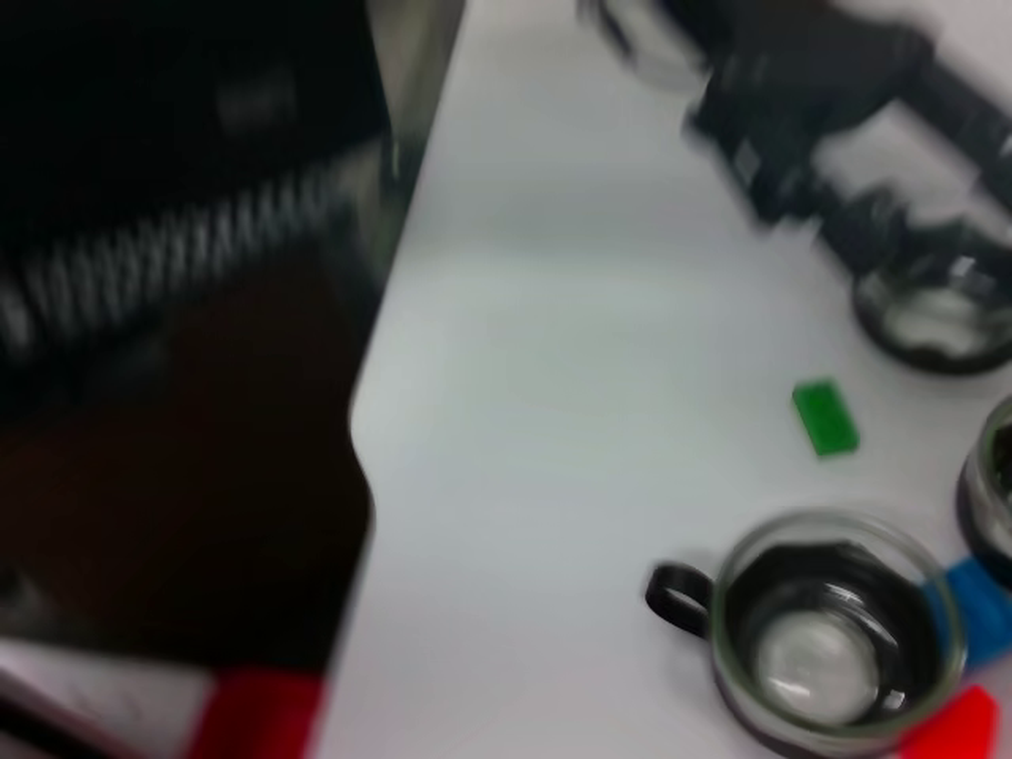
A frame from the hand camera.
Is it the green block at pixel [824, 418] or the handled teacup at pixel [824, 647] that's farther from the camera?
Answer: green block
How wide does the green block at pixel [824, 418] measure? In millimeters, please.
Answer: 20
